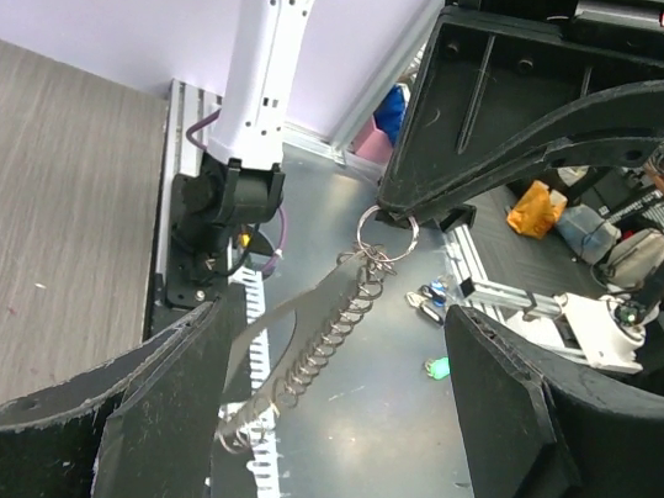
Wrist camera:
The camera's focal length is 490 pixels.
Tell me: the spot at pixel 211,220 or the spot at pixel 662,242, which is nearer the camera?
spot at pixel 211,220
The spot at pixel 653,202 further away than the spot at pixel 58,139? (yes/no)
Yes
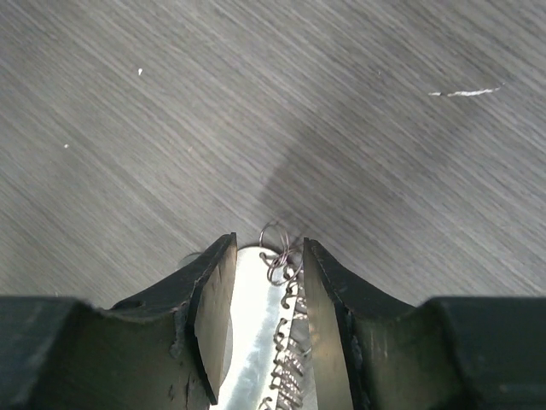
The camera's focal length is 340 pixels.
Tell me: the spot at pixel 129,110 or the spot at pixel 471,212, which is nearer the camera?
spot at pixel 471,212
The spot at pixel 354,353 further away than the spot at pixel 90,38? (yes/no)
No
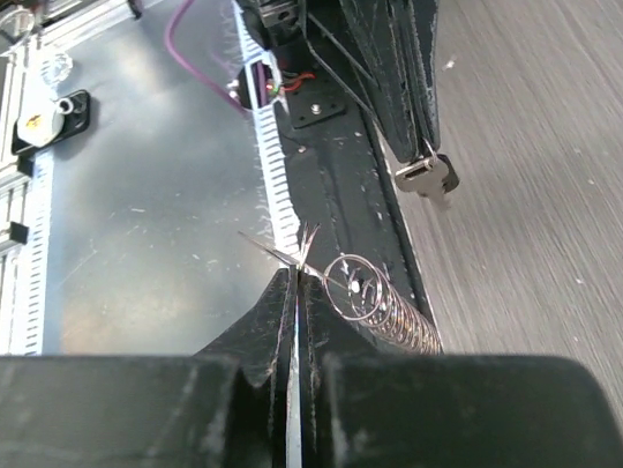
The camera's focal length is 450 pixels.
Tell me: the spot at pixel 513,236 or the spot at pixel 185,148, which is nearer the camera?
spot at pixel 513,236
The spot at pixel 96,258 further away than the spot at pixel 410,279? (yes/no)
Yes
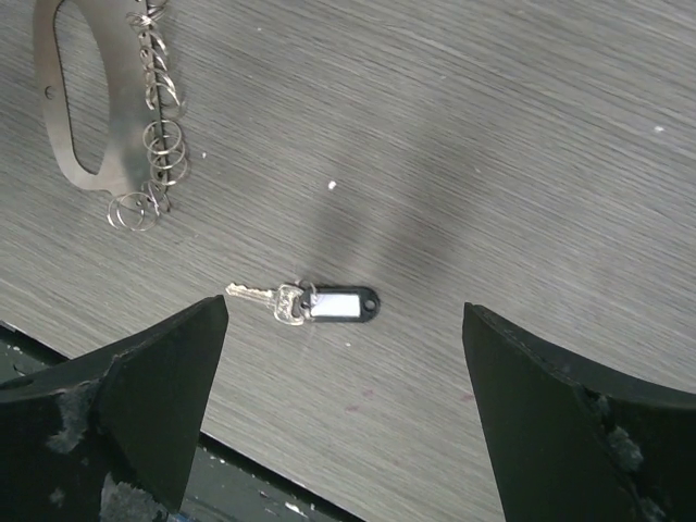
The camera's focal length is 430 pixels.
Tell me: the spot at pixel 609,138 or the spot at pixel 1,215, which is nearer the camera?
spot at pixel 609,138
